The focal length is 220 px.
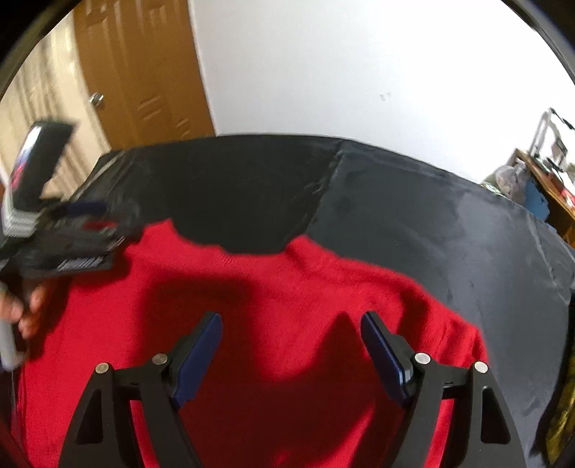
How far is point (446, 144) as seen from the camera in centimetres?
98.7

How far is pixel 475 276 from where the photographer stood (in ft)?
0.48

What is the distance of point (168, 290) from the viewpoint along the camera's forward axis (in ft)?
0.50

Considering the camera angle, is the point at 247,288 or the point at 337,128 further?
the point at 337,128

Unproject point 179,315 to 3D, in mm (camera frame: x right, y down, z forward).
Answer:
(-80, 44, 142)

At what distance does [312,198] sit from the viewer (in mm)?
211

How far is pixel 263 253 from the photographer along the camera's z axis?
17.7 centimetres

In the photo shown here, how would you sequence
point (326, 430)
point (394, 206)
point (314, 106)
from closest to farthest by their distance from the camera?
point (326, 430)
point (394, 206)
point (314, 106)

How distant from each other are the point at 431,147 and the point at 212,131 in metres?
1.69

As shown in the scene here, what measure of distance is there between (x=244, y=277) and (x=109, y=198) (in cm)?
30.2

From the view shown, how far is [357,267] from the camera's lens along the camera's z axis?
0.498 feet

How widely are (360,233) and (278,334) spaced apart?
4.22 inches

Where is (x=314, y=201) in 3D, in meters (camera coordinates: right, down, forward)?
(0.023, -0.050, 0.208)

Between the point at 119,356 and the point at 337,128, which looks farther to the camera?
the point at 337,128

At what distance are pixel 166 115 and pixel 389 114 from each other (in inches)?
56.91

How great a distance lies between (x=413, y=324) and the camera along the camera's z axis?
12.6cm

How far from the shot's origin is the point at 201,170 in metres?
0.26

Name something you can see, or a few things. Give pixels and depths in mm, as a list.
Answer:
- bare black cloth (431, 223): 183 mm
